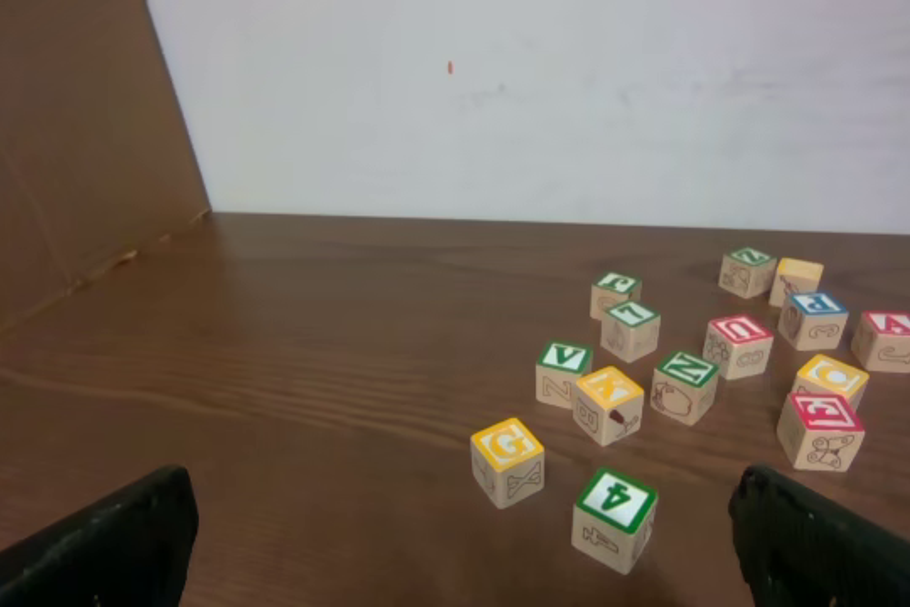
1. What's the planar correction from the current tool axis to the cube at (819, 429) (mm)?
right: 189 millimetres / down: 112 millimetres
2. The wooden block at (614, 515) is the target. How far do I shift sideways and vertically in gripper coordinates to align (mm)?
right: 72 millimetres / down: 124 millimetres
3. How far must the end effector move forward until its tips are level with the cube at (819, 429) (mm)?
~156 millimetres
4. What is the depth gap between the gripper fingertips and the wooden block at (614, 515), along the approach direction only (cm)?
~11.1 centimetres
